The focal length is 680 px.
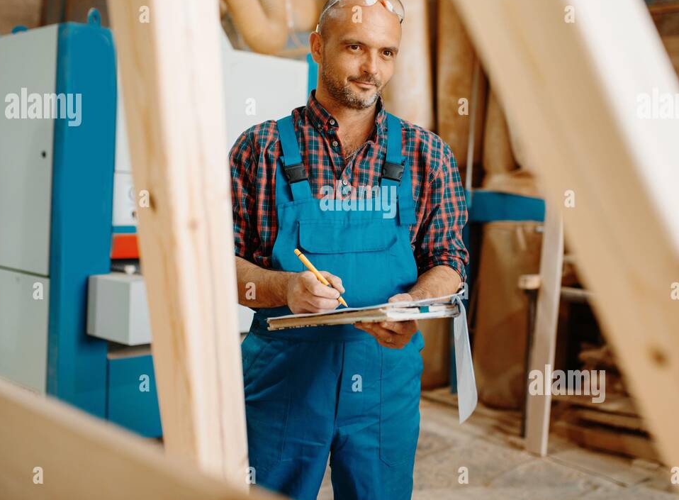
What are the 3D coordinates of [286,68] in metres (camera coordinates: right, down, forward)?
(-0.26, -0.90, 3.38)

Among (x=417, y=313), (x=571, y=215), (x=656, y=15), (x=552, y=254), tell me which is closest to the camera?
(x=571, y=215)

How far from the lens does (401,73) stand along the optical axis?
464 cm

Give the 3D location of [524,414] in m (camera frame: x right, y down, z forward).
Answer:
(1.03, 0.91, 3.79)

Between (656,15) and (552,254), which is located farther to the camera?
(656,15)

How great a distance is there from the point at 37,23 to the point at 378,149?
8.94 metres

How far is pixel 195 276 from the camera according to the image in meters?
0.75

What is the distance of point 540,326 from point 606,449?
80cm

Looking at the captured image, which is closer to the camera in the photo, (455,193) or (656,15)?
(455,193)

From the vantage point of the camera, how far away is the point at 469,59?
4.64 meters

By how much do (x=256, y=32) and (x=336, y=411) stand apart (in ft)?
12.4

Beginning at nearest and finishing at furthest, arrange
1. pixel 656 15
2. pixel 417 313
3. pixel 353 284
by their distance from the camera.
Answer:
pixel 417 313
pixel 353 284
pixel 656 15

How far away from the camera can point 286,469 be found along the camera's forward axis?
1.76 meters

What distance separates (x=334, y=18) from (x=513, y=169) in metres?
2.90

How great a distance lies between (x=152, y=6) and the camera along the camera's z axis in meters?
0.67

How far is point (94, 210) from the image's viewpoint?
2974 mm

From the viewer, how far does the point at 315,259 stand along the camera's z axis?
1.83 metres

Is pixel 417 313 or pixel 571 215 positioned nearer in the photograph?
pixel 571 215

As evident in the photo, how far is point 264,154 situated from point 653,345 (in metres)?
1.48

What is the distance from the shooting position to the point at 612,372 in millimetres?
4099

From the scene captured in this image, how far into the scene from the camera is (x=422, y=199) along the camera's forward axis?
6.29 ft

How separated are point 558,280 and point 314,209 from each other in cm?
210

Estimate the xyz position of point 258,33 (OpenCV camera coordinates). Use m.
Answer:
(-0.59, -1.56, 4.92)
